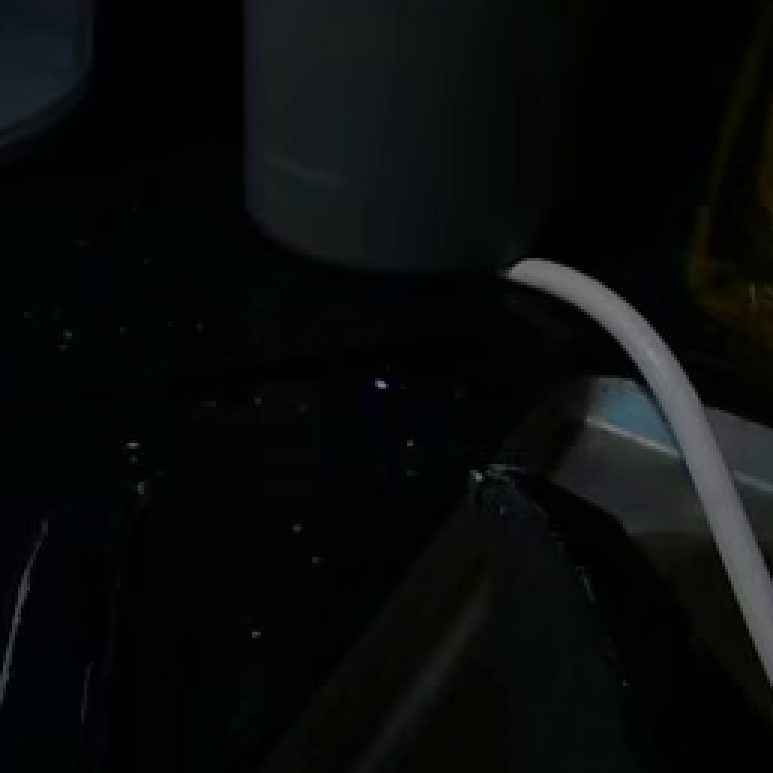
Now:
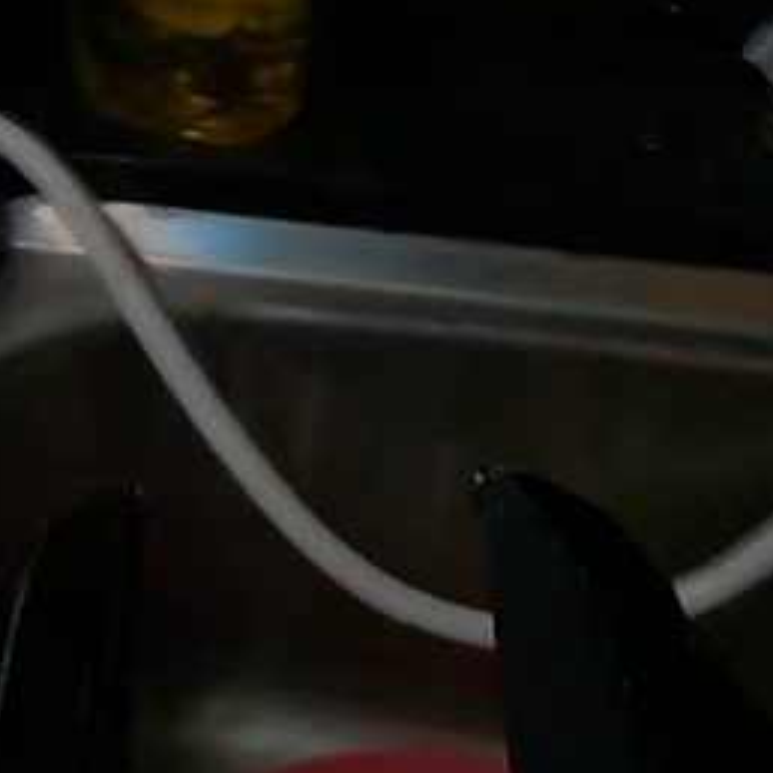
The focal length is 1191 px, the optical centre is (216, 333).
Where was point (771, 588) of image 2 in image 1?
out of view
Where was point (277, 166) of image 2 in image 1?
out of view
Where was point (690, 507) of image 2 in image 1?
out of view
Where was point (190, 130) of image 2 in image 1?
out of view
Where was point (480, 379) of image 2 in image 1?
out of view
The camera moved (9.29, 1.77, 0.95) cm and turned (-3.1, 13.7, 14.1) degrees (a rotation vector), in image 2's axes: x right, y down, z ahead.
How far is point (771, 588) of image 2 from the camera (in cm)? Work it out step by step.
In image 1: out of view, so can't triangulate
Depth by eye: about 36.1 cm
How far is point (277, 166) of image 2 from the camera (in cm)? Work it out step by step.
In image 1: out of view, so can't triangulate
Depth by eye: about 37.5 cm
